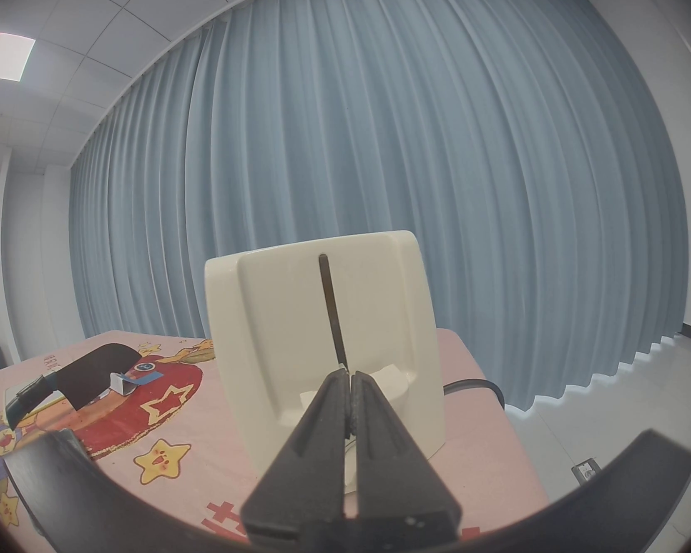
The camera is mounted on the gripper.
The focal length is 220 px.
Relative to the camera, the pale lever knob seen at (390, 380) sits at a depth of 10.9 cm.
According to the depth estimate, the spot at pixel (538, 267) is 68.1 cm from the camera.
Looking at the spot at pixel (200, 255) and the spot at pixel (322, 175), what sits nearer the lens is the spot at pixel (322, 175).
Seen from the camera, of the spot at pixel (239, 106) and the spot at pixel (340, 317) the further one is the spot at pixel (239, 106).
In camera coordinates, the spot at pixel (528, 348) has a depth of 73.8 cm.
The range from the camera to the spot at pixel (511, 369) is 77.2 cm.
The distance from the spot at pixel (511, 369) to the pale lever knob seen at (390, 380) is 103.6 cm.
